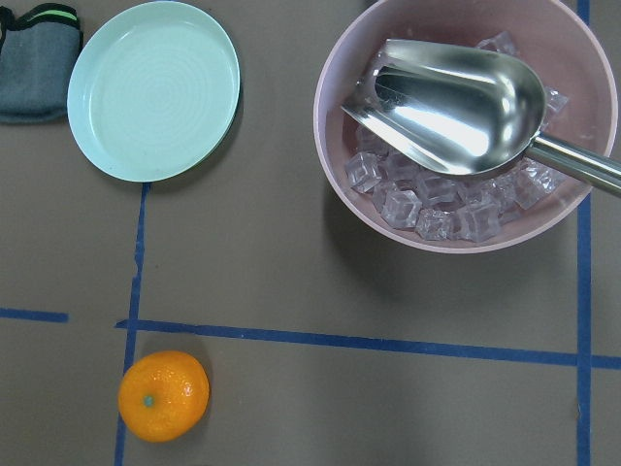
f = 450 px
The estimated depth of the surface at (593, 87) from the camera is 30.8 centimetres.
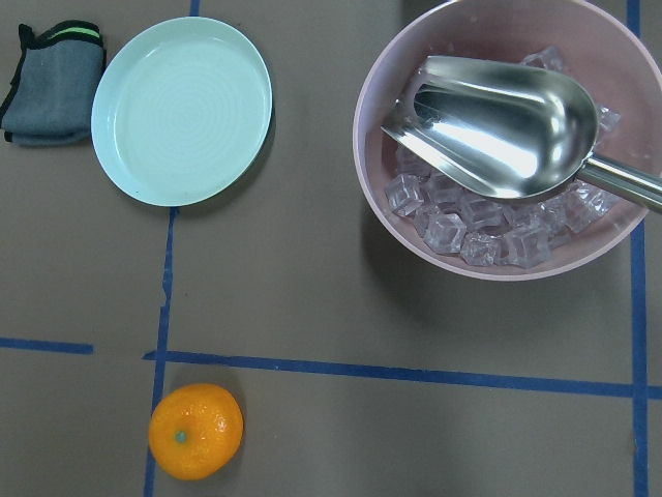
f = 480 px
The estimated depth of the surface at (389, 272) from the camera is 41.6 centimetres.
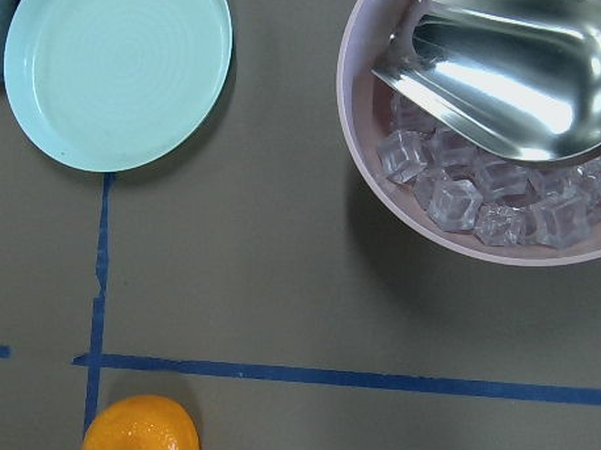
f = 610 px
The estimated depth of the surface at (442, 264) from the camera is 40.7 centimetres.
